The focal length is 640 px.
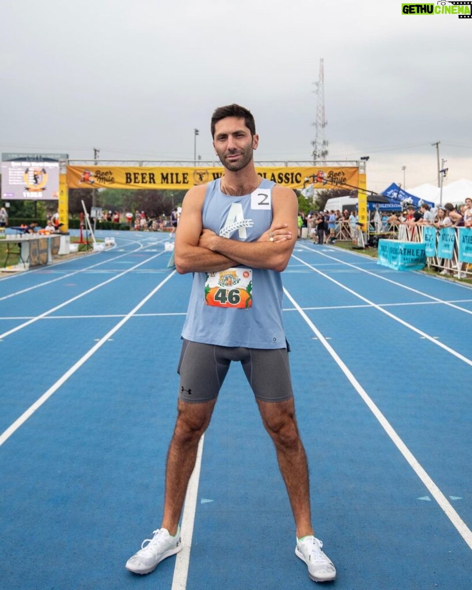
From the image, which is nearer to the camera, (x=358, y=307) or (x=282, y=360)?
(x=282, y=360)

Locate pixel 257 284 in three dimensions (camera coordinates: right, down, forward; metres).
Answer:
(0.10, -0.05, 2.84)

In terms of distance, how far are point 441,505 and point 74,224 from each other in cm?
5924

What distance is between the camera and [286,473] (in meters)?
2.90

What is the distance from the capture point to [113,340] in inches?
321

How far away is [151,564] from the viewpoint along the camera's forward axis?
9.24 ft

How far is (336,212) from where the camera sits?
128 feet

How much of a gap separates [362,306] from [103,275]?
8622 millimetres

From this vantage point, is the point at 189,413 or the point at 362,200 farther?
the point at 362,200

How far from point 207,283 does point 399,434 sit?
245cm

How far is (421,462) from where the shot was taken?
4.07 m

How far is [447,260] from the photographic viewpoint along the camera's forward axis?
16703 millimetres

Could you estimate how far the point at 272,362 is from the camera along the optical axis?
282 centimetres

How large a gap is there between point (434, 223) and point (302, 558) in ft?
52.9

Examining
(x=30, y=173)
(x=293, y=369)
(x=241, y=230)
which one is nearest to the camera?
(x=241, y=230)

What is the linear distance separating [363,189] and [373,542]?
23.6 meters

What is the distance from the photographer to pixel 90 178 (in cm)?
2647

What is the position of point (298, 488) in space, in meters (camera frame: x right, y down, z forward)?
(0.29, 0.88, 2.89)

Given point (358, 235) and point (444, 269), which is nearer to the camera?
point (444, 269)

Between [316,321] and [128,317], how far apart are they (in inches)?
116

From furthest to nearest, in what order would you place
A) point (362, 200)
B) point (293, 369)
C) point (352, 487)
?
1. point (362, 200)
2. point (293, 369)
3. point (352, 487)

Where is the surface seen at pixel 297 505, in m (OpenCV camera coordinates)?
(0.28, 0.96, 2.91)

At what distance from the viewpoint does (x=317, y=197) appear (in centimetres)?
7550
